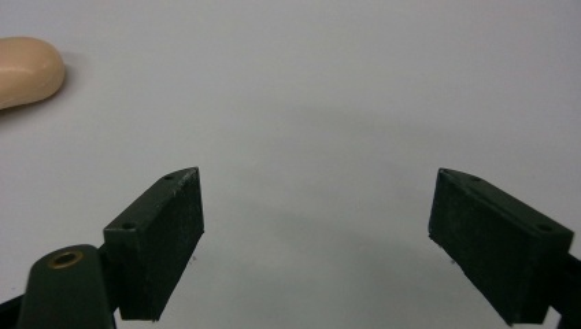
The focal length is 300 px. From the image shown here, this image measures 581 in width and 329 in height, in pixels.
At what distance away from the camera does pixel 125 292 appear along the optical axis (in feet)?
0.212

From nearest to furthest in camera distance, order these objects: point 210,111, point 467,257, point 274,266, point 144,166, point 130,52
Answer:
1. point 467,257
2. point 274,266
3. point 144,166
4. point 210,111
5. point 130,52

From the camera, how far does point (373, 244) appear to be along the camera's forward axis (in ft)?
0.414

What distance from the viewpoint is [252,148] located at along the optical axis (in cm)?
15.7

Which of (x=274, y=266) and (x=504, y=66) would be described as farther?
(x=504, y=66)

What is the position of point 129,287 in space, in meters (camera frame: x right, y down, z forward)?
(-0.035, 0.027, 0.064)

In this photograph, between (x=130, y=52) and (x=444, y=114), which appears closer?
(x=444, y=114)

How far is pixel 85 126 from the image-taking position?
17.1 cm

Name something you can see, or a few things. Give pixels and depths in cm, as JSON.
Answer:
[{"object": "soap", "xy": [28, 70], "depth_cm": 17.1}]

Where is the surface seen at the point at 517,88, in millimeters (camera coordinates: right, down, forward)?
(135, -45, 175)

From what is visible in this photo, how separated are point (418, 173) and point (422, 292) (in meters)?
0.056

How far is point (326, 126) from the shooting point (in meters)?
0.164

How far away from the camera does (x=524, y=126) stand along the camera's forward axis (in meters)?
0.159

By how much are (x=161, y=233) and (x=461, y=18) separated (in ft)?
0.812

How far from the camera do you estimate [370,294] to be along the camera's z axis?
11.5 centimetres

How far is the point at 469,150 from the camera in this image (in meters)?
0.151

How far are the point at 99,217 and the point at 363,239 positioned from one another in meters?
0.121

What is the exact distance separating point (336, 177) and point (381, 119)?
0.046 metres
